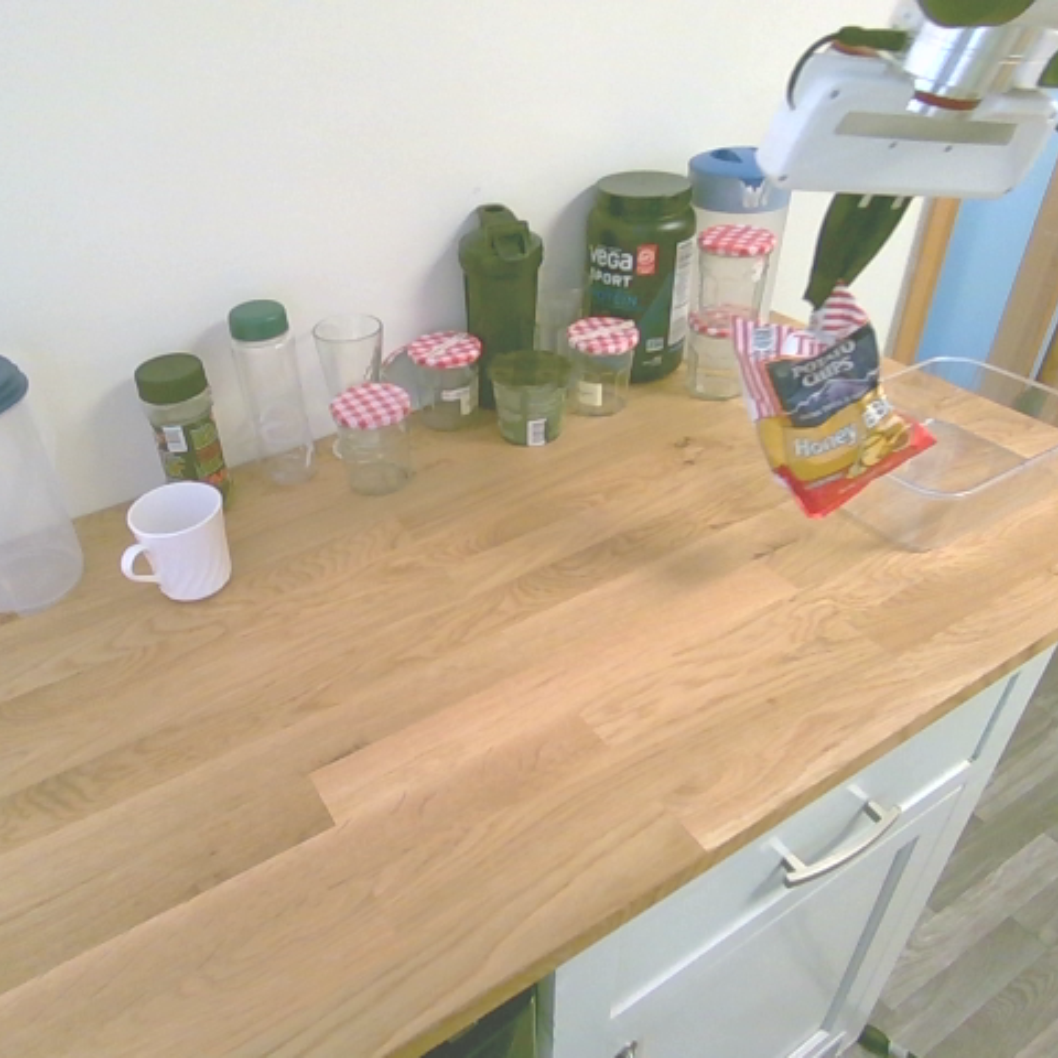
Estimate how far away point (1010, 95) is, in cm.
55.1
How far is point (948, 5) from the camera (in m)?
0.412
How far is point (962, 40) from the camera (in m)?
0.508
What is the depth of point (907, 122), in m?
0.565
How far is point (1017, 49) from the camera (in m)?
0.516
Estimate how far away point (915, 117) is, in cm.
56.4
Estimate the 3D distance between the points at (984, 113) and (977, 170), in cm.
4.0
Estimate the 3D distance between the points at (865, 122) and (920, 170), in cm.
6.4
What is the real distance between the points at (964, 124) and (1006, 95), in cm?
2.8
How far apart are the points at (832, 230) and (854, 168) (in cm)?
5.8
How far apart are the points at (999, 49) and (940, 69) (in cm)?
3.1
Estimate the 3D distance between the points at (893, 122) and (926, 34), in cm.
5.7
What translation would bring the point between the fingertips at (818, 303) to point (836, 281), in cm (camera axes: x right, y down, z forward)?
0.1, -1.0, -2.7
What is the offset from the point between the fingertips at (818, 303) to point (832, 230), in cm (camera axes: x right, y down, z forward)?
-1.2, -4.0, -4.9
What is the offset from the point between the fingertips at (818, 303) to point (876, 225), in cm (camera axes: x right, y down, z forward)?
1.6, -4.1, -5.6
